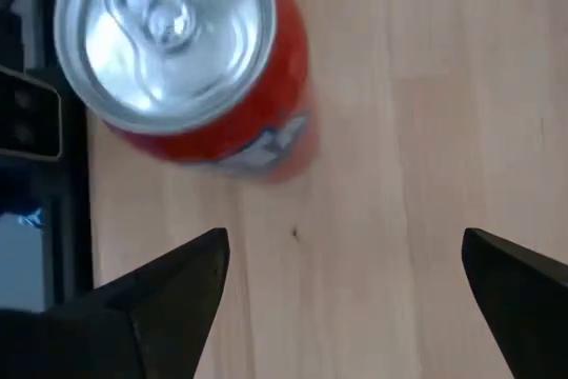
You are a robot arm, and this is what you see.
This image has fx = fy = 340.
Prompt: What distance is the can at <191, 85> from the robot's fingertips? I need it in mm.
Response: 66 mm.

